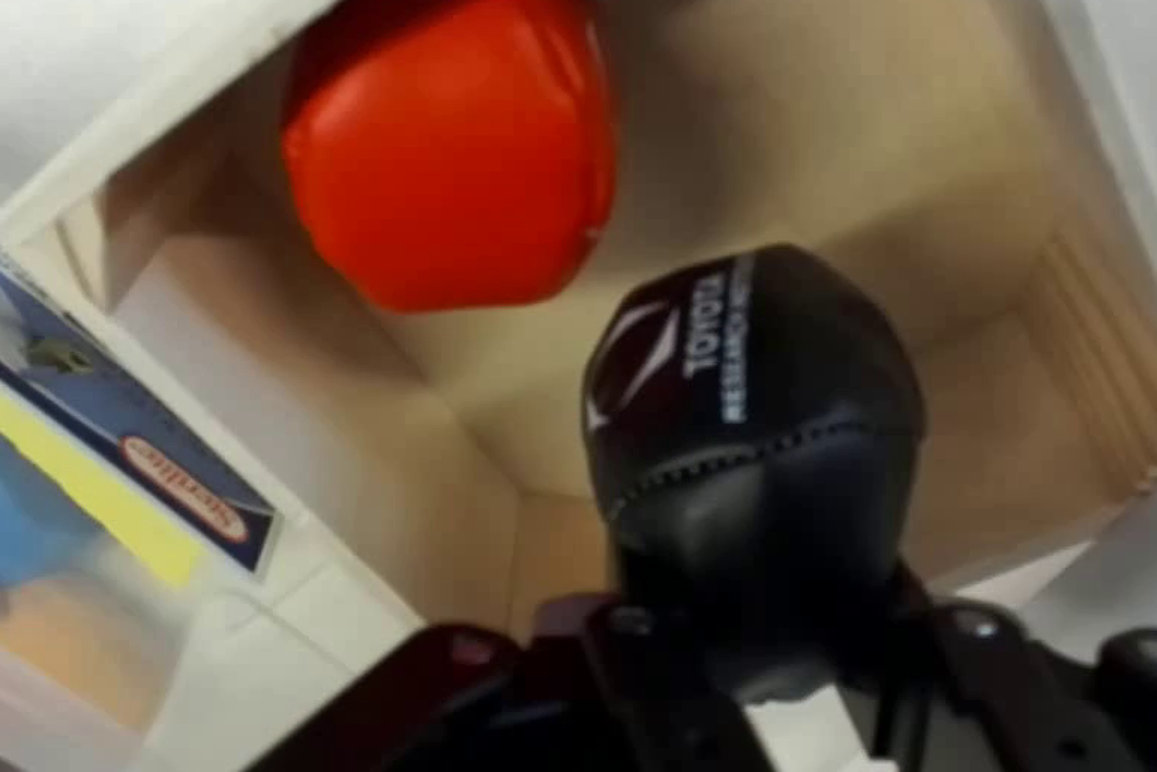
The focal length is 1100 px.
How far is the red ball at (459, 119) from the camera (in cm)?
15.8
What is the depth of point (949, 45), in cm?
18.9
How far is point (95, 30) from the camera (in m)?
0.20
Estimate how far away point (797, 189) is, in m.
0.21
